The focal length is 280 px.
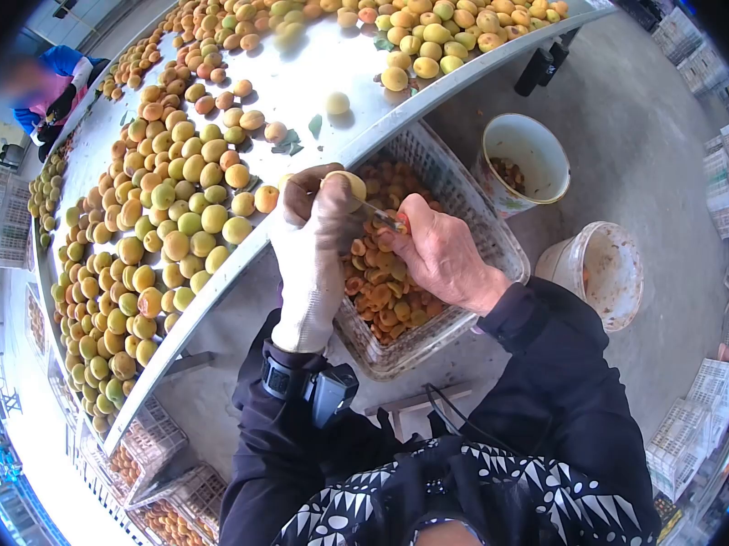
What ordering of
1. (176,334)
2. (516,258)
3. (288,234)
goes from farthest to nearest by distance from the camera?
(516,258) > (176,334) > (288,234)

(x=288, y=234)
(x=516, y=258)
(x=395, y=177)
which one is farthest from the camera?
(x=395, y=177)

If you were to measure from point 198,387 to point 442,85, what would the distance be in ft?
3.424

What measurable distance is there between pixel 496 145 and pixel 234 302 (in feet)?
2.787

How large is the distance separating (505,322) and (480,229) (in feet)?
1.074

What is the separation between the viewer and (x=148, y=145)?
14.54 inches

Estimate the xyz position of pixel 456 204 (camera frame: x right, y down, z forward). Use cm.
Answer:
(19.6, -14.7, 56.5)

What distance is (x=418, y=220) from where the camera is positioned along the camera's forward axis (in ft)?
0.804

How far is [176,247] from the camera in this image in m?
0.325

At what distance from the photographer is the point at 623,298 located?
19.44 inches

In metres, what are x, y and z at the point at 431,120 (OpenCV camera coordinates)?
(0.190, -0.435, 0.697)

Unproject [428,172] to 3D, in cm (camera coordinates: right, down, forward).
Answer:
(14.5, -22.9, 59.8)

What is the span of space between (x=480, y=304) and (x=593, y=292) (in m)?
0.672

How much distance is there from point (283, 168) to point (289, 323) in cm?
23.9

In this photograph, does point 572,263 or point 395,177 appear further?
point 395,177

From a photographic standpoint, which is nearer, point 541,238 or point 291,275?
point 291,275

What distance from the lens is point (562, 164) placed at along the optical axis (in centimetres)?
49.2

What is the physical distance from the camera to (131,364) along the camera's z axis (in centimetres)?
35.7

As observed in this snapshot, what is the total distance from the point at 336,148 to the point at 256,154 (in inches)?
5.05

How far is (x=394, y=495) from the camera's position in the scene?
181mm

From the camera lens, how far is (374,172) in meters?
0.688

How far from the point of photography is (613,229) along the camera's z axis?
48.3 cm

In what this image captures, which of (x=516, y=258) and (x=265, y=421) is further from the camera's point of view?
(x=516, y=258)
